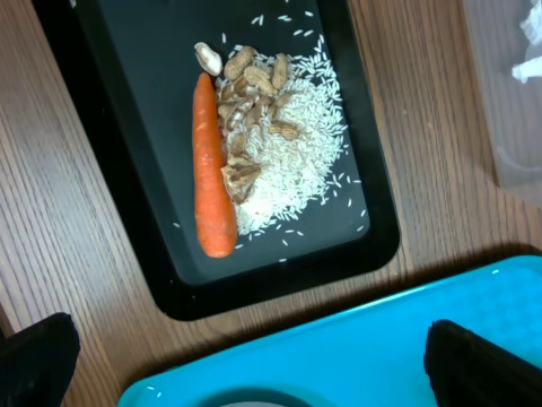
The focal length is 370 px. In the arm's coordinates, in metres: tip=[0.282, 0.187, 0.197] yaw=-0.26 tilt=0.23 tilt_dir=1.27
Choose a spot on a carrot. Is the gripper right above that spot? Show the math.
Carrot: pixel (215, 215)
Going straight down, the gripper lands at: (250, 196)
Gap right in the image ~ -0.025 m
Gap up in the image ~ -0.014 m
Image right, in the arm's axes = (cos(yaw), sin(yaw)) = (cos(-0.26), sin(-0.26)) = (0.966, -0.257)
Image up, in the arm's axes = (-sin(yaw), cos(yaw)) = (0.257, 0.966)
Move = gap right * image right + gap up * image up = -0.025 * (0.966, -0.257) + (-0.014) * (0.257, 0.966) = (-0.028, -0.007) m
Goal = tip + move = (0.282, 0.187) + (-0.028, -0.007) = (0.254, 0.180) m
Length of the move = sqrt((-0.028)**2 + (-0.007)**2) = 0.029 m
Lined up (within 0.02 m)? 0.029 >= 0.02, so no
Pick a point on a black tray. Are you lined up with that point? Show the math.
Black tray: pixel (122, 41)
Going straight down, the gripper lands at: (250, 196)
Gap right in the image ~ -0.094 m
Gap up in the image ~ 0.109 m
Image right, in the arm's axes = (cos(yaw), sin(yaw)) = (cos(-0.26), sin(-0.26)) = (0.966, -0.257)
Image up, in the arm's axes = (-sin(yaw), cos(yaw)) = (0.257, 0.966)
Move = gap right * image right + gap up * image up = -0.094 * (0.966, -0.257) + 0.109 * (0.257, 0.966) = (-0.063, 0.129) m
Goal = tip + move = (0.282, 0.187) + (-0.063, 0.129) = (0.219, 0.316) m
Length of the move = sqrt((-0.063)**2 + 0.129**2) = 0.144 m
Lined up (within 0.02 m)? 0.144 >= 0.02, so no
